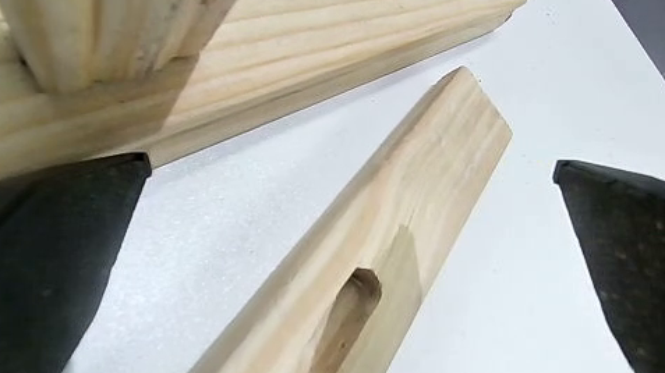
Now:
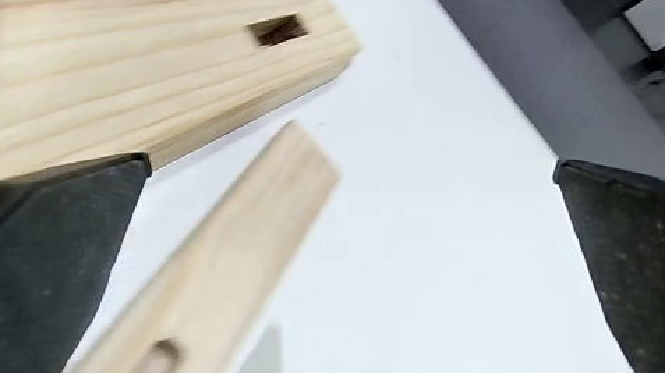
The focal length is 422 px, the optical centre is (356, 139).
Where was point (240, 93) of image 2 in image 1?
[419, 28]
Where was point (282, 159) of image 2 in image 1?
[456, 105]
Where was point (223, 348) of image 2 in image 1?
[409, 294]
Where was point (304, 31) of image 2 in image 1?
out of view
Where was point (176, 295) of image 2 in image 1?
[366, 228]
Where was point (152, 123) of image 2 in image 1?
[341, 44]
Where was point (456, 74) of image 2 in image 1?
[611, 47]
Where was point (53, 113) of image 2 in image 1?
[256, 19]
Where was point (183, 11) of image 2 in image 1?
out of view
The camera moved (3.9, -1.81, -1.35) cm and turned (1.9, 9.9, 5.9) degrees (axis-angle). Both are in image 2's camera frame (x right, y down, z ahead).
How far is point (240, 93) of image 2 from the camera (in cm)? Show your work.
Match in image 1: (419, 28)
Lens distortion: small
With the camera's turn undone = (419, 28) rotated by (-1.9, -9.9, -5.9) degrees = (335, 42)
Shift in x = 335 - 240 = 95 px
Pixels from centre = 335 - 356 = -21 px
Depth = (focal length * move right - pixels from centre * move ahead) / shift = (422 * 3.9 - (-21) * (-1.35)) / 95 = (1645.8 - 28.35) / 95 = 1617.45 / 95 = 17.0 cm
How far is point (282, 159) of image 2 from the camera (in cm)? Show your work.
Match in image 1: (456, 105)
Lens distortion: small
With the camera's turn undone = (456, 105) rotated by (-1.9, -9.9, -5.9) degrees = (378, 114)
Shift in x = 378 - 282 = 96 px
Pixels from centre = 378 - 356 = 22 px
Depth = (focal length * move right - pixels from centre * move ahead) / shift = (422 * 3.9 - 22 * (-1.35)) / 96 = (1645.8 - (-29.7)) / 96 = 1675.5 / 96 = 17.5 cm
